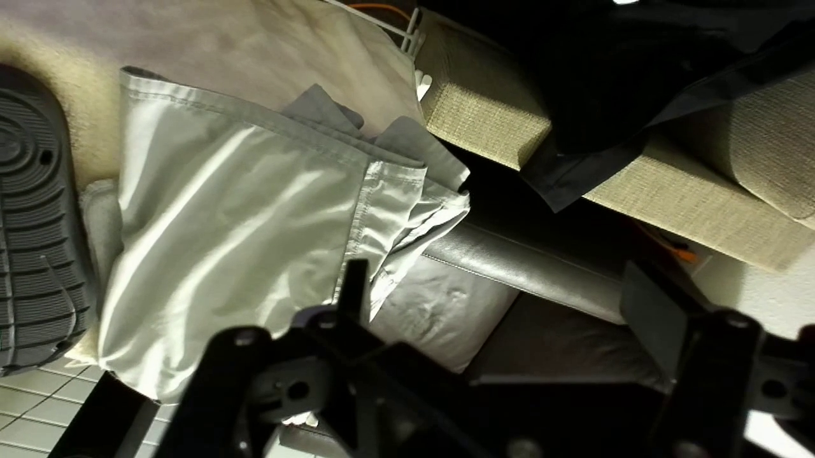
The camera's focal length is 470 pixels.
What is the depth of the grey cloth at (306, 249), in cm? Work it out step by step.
Actual size ≈ 26.2 cm
Endpoints: (121, 233), (415, 260)
Apparent size = √((415 - 121)² + (260 - 233)²) = 295 px
Distance from the camera = focal length · actual size / apparent size = 470 · 26.2 / 295 = 41.7 cm
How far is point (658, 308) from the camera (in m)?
0.14
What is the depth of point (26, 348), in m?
0.42
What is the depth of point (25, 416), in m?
1.25
